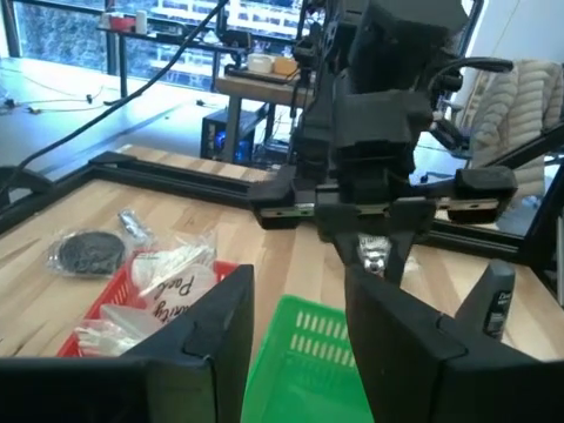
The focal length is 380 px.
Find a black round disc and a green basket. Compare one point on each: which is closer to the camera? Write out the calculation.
Black round disc: at (92, 252), depth ≈ 45.0 cm
Green basket: at (306, 389), depth ≈ 33.0 cm
Depths: 33.0 < 45.0
Closer to the camera: green basket
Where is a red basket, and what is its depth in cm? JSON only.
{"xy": [120, 287], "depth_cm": 33.7}
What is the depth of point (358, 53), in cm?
26.9
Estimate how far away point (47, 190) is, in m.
0.549
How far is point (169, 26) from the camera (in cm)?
394.7
